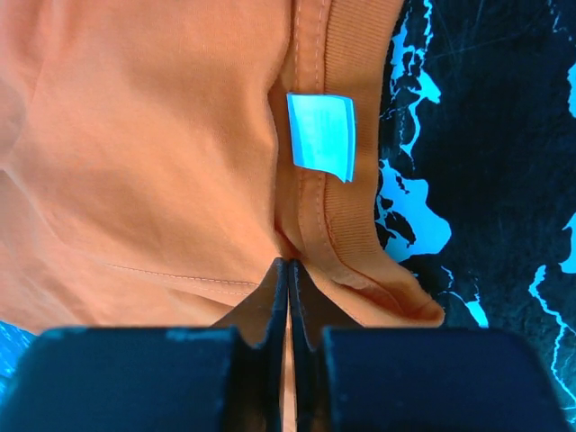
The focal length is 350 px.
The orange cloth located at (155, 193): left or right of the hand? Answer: Left.
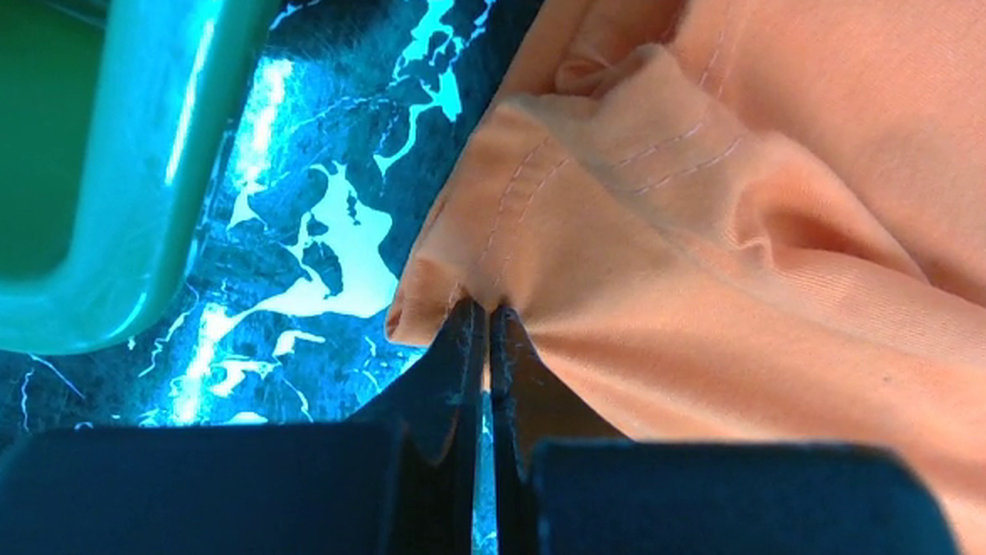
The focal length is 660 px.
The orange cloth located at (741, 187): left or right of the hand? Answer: Right.
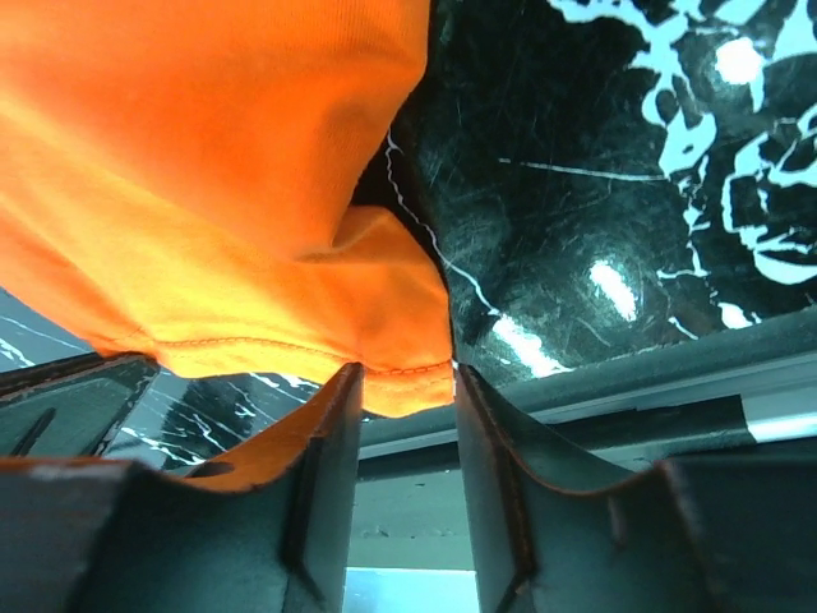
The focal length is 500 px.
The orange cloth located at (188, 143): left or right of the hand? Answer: Left.
